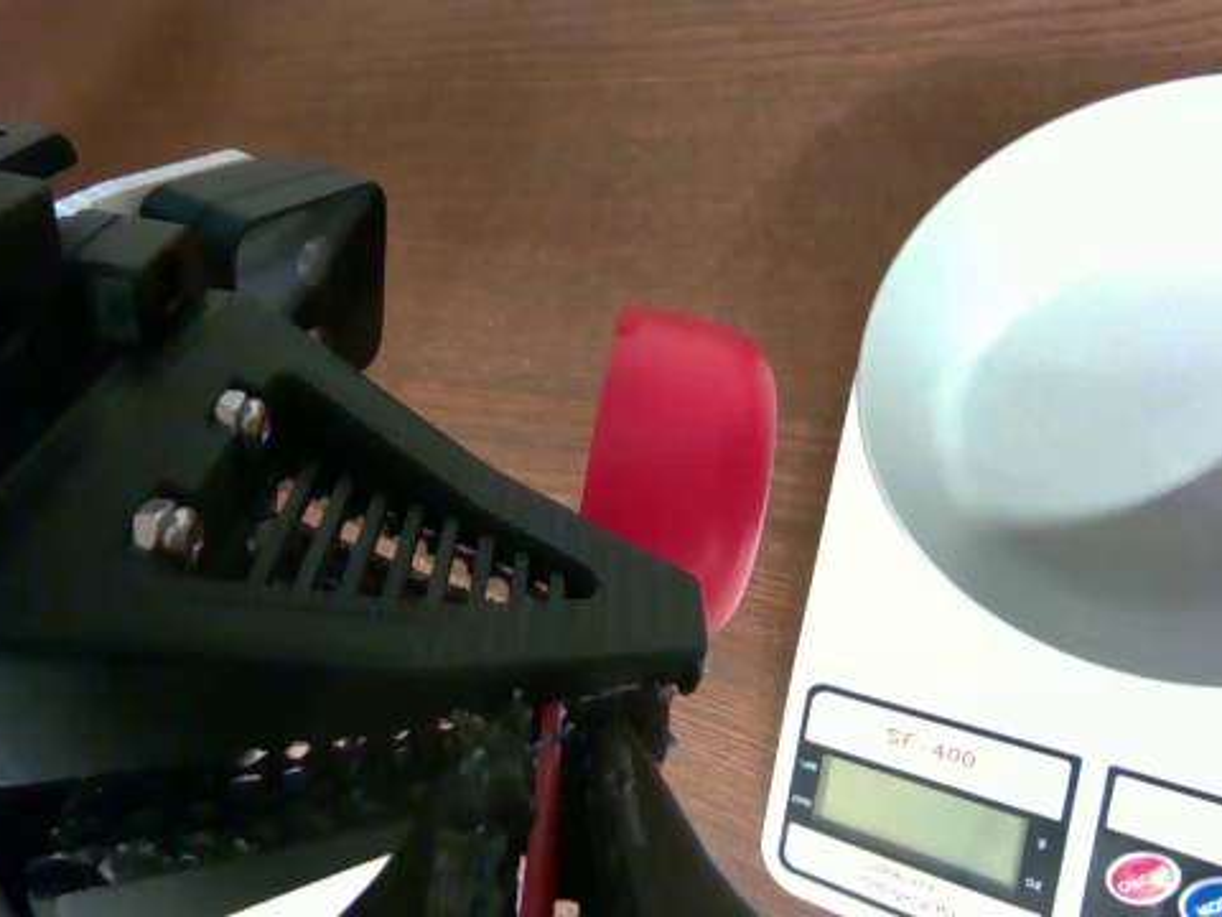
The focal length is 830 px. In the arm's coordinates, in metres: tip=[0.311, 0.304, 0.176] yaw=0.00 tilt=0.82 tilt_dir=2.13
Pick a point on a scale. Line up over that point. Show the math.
Scale: at (1083, 742)
Where the gripper would land: (563, 760)
Gap right in the image ≈ 0.056 m
Gap up in the image ≈ -0.008 m (measured parallel to the ground, though from here the point appears above the landing spot)
Image right, in the arm's axes = (cos(yaw), sin(yaw)) = (cos(0.00), sin(0.00)) = (1.000, 0.000)
Image up, in the arm's axes = (-sin(yaw), cos(yaw)) = (0.000, 1.000)
Move = gap right · image right + gap up · image up = 0.056 · (1.000, 0.000) + (-0.008) · (0.000, 1.000) = (0.056, -0.008) m
Goal = tip + move = (0.311, 0.304) + (0.056, -0.008) = (0.367, 0.296) m
Length of the move = √(0.056² + (-0.008)²) = 0.057 m
Already lined up (within 0.02 m)? 0.057 ≥ 0.02, so no
